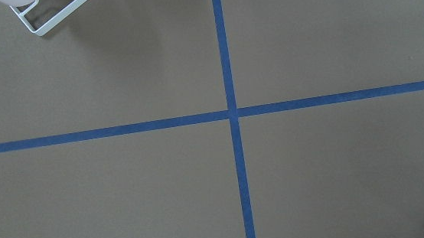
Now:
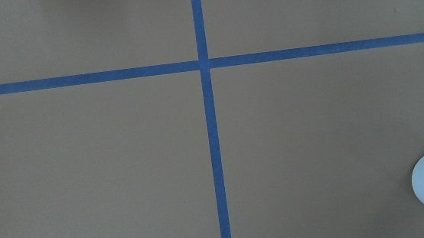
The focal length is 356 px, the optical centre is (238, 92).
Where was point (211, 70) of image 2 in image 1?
[239, 119]
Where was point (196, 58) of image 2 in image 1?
[225, 108]
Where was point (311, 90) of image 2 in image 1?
[333, 135]
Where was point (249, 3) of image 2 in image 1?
[272, 57]
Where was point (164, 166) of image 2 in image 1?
[198, 208]
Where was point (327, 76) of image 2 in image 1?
[347, 122]
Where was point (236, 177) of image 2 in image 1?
[264, 218]
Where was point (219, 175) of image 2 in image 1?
[248, 216]
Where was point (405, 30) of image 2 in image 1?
[419, 77]
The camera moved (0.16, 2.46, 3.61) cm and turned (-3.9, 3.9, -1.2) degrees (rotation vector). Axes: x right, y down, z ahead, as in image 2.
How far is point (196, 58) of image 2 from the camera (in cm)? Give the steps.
Same point in image 1: (225, 108)
Lens distortion: small
Without the rotation = (225, 108) rotated by (3.9, -3.9, 1.2) degrees = (201, 83)
Shift in y = 83 − 58 = 25 px
Pixels from centre = 83 − 92 = -9 px
Depth = (focal length × move down − pixels from centre × move ahead) / shift = (356 × 2.46 − (-9) × 3.61) / 25 = (875.76 − (-32.49)) / 25 = 908.25 / 25 = 36.3 cm
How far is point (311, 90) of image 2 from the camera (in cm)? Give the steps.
Same point in image 1: (333, 135)
Lens distortion: small
Without the rotation = (333, 135) rotated by (3.9, -3.9, 1.2) degrees = (306, 112)
Shift in y = 112 − 90 = 22 px
Pixels from centre = 112 − 92 = 20 px
Depth = (focal length × move down − pixels from centre × move ahead) / shift = (356 × 2.46 − 20 × 3.61) / 22 = (875.76 − 72.2) / 22 = 803.56 / 22 = 36.5 cm
